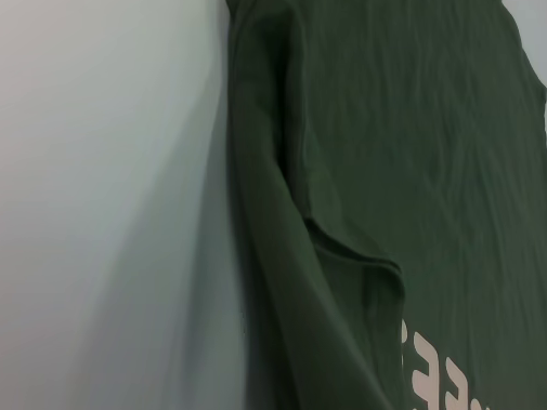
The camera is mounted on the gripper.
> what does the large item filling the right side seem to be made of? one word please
fabric
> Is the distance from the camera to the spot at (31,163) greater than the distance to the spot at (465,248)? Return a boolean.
false
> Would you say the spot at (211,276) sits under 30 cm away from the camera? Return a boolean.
true
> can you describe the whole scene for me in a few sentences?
a dark green piece of clothing, which looks like a shirt, lies on a smooth whitish surface. it has some folds and wrinkles, and part of a pale printed design shows near the bottom right. a soft shadow falls on the surface to its left.
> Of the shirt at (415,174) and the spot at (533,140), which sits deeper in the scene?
the spot at (533,140)
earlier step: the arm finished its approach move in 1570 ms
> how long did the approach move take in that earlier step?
1570 ms
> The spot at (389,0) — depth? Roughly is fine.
about 42 cm
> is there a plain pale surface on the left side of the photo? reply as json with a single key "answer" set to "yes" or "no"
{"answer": "yes"}
